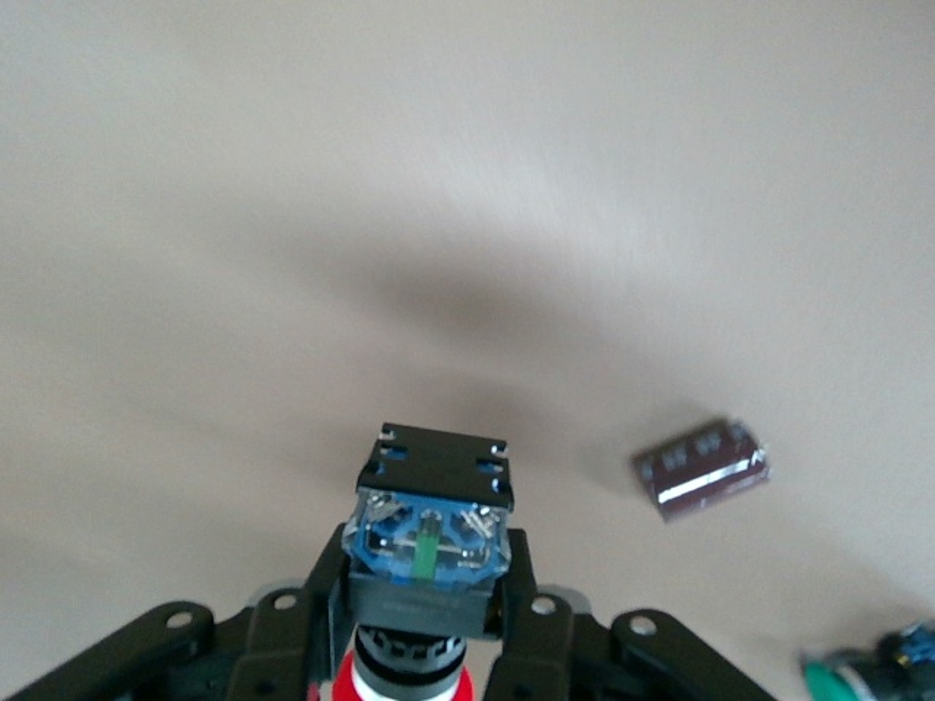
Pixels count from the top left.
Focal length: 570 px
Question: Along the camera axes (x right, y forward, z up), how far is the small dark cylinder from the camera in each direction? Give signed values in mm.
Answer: (103, 249, -51)

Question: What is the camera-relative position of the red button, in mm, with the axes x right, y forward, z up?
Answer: (-15, 138, -80)

